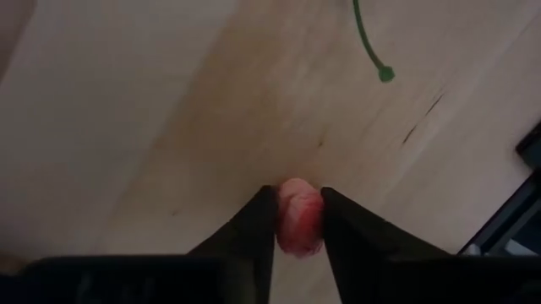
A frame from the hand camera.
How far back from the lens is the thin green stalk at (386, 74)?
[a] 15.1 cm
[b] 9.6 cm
b
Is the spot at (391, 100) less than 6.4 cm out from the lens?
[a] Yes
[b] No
b
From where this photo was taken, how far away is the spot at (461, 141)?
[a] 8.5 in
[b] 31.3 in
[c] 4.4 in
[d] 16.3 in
c
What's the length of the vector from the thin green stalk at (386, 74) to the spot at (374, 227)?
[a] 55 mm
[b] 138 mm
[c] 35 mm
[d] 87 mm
a
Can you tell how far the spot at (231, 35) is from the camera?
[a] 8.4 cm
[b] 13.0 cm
a
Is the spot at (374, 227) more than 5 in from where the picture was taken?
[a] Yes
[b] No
b
